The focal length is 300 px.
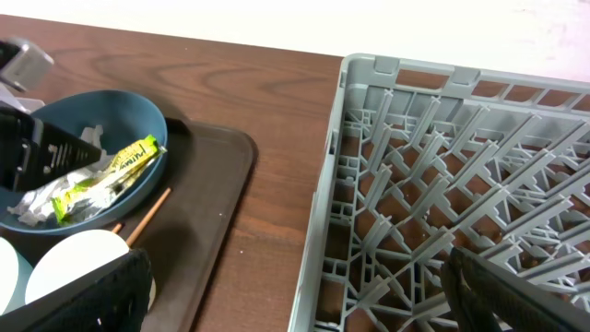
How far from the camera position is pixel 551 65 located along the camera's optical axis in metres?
0.465

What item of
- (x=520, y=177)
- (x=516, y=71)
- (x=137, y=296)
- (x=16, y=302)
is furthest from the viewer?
(x=516, y=71)

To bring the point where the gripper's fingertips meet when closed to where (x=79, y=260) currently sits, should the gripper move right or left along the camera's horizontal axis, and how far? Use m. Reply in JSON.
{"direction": "left", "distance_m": 0.171}

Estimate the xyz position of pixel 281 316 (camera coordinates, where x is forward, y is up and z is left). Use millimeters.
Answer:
(297, -152, 10)

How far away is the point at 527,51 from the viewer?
1.495 ft

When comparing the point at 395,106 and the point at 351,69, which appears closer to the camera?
the point at 351,69

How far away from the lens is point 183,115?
0.446m

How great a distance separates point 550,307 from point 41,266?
311 millimetres

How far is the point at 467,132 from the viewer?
38.0 cm

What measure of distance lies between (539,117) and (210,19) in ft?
1.660

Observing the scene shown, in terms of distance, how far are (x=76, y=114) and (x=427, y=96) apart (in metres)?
0.473

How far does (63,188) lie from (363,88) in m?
0.386

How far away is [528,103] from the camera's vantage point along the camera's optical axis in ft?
1.229

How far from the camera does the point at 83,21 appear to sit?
1.887 feet

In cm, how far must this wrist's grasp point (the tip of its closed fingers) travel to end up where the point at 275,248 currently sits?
24.9

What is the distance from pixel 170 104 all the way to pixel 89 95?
104 millimetres

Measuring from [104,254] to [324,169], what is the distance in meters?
0.197

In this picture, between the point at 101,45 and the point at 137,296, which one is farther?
the point at 101,45

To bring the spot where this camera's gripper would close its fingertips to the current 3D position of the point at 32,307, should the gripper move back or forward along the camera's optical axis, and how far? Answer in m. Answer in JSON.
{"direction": "back", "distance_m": 0.040}

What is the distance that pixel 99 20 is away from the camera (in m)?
0.568

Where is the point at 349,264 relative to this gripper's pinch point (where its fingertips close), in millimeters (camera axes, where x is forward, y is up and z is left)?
(213, -68, -60)

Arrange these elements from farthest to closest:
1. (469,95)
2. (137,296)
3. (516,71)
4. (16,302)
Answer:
(516,71) → (469,95) → (16,302) → (137,296)

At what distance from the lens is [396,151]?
0.381 metres

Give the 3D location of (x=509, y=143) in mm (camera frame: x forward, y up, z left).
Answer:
(370, 27, -271)

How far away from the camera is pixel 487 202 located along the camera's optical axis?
0.291m

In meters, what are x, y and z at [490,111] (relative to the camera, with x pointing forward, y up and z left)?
(0.387, 0.070, -0.259)

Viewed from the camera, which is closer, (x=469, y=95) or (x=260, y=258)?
(x=260, y=258)
